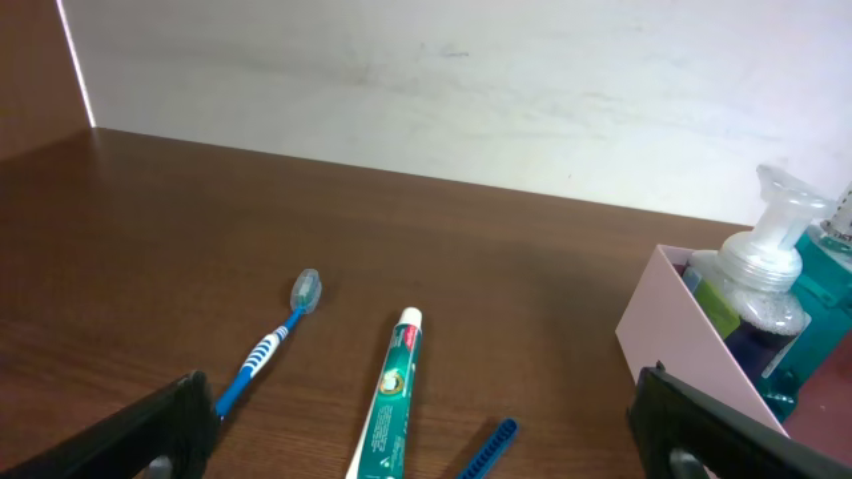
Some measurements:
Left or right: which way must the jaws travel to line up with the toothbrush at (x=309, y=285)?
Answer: left
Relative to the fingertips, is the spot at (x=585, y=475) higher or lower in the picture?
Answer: lower
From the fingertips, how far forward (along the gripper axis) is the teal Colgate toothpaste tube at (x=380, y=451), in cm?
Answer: ~9.6 cm
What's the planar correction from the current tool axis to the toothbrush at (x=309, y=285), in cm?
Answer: left by 9.6 cm, down by 11.6 cm
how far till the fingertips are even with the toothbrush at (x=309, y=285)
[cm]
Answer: ~22.9 cm
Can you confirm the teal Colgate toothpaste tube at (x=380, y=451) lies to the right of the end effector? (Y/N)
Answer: N
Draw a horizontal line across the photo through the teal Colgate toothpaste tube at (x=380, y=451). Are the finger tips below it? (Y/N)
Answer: N
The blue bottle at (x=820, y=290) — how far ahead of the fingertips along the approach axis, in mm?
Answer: ~147 mm
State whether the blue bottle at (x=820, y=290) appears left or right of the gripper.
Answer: right
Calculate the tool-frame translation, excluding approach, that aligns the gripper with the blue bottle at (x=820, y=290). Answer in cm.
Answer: right by 23.6 cm, down by 6.8 cm
